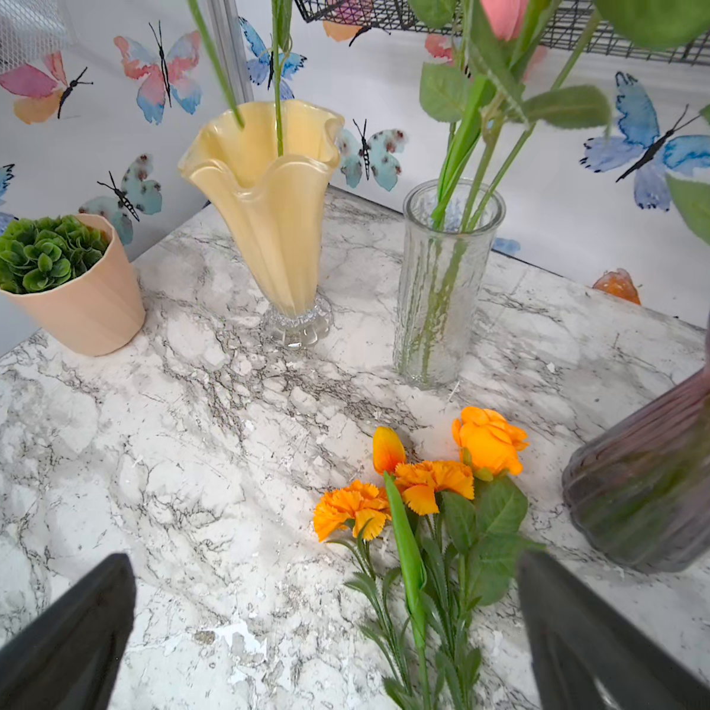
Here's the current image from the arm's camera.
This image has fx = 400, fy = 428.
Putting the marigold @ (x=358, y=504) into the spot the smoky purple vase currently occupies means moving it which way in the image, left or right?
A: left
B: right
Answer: B
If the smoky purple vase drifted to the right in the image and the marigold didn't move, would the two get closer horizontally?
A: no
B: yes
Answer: A
